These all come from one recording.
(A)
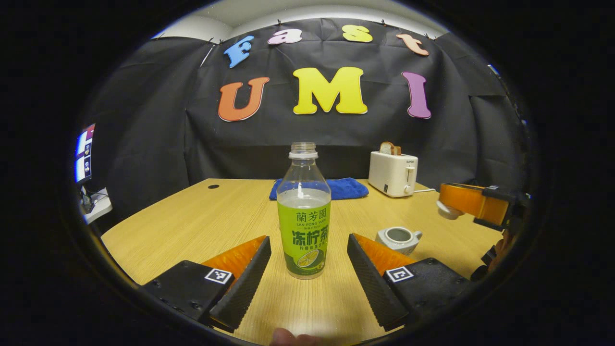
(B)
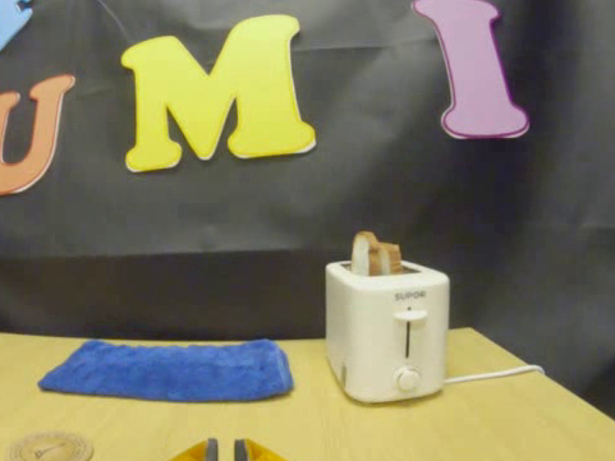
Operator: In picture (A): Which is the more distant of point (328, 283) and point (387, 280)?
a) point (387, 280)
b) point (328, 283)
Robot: b)
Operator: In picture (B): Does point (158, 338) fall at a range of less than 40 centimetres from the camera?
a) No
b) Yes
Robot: a)
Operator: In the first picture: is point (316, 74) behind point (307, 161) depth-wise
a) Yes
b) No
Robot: a)
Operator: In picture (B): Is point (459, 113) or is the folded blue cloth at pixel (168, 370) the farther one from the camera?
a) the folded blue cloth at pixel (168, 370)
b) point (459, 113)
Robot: b)
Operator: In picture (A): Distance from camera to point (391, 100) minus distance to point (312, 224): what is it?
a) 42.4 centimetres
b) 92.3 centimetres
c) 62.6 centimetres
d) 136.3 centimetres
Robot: a)
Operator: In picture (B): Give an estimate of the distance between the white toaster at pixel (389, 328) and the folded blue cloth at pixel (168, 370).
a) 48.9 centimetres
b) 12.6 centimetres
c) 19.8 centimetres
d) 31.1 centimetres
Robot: d)
